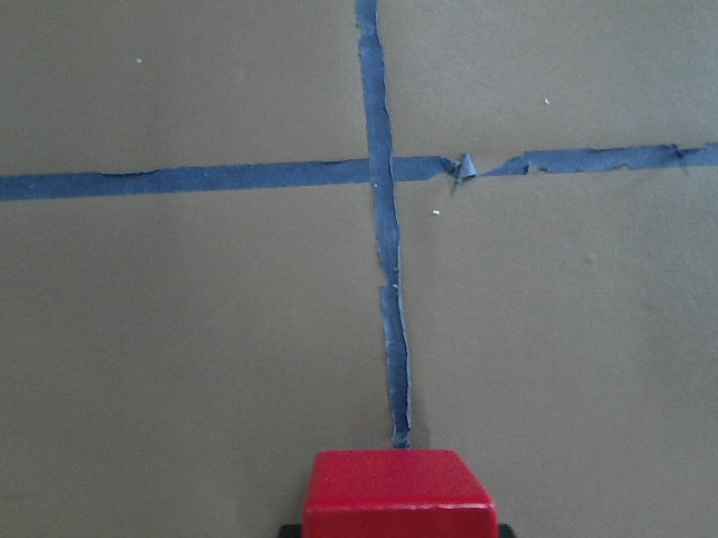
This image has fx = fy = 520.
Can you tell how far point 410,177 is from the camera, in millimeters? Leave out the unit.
211
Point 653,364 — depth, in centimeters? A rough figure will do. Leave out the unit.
21
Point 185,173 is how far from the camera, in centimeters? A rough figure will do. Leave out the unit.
21
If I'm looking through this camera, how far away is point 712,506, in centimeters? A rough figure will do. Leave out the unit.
20
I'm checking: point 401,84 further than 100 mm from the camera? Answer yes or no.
Yes.
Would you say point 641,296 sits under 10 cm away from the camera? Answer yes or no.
No.
